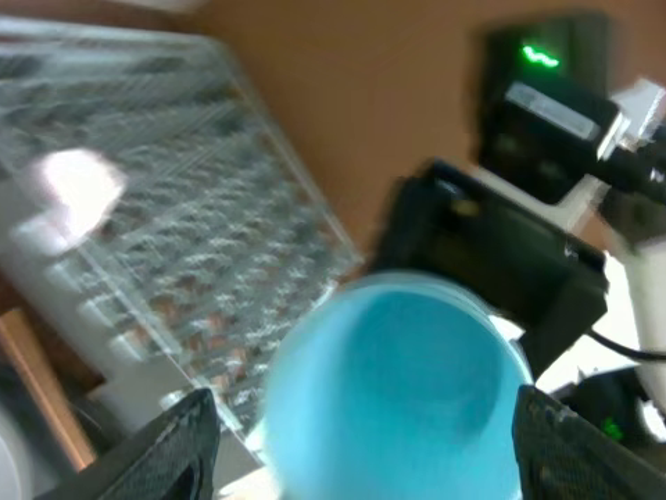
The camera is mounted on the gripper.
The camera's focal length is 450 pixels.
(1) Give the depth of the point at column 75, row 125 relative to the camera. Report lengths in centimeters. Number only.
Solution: 54.5
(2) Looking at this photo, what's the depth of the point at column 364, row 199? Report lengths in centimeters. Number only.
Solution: 86.5
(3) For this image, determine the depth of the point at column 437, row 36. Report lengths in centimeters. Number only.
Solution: 78.0
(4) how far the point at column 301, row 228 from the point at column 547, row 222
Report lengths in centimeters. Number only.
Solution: 64.9
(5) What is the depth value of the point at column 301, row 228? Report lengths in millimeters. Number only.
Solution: 827
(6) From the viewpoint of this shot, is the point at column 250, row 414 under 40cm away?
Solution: No.
